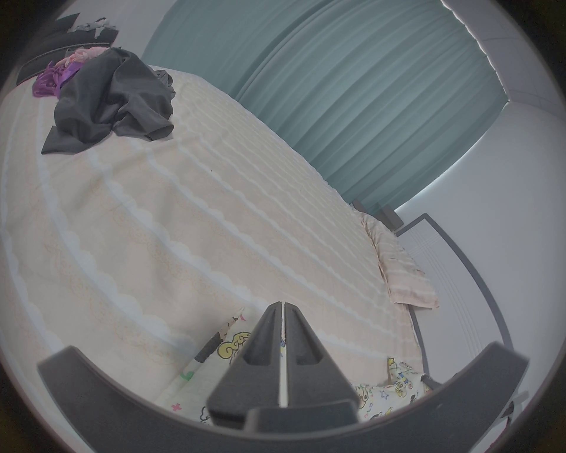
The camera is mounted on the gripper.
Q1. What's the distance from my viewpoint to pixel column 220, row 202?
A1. Its depth is about 0.231 m.

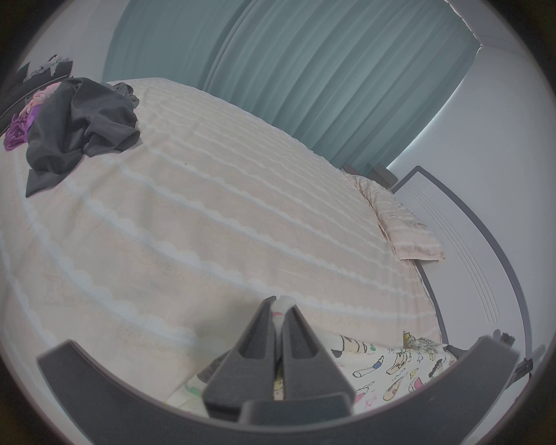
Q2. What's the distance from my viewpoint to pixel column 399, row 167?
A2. Its depth is about 1.055 m.

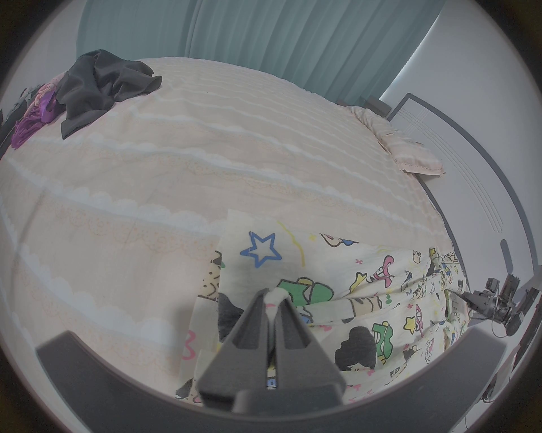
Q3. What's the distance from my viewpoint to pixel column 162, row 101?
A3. Its depth is about 0.178 m.

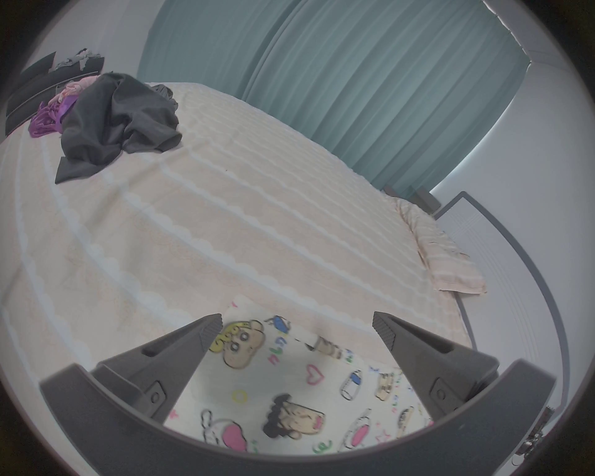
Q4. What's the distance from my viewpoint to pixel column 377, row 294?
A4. Its depth is about 0.273 m.

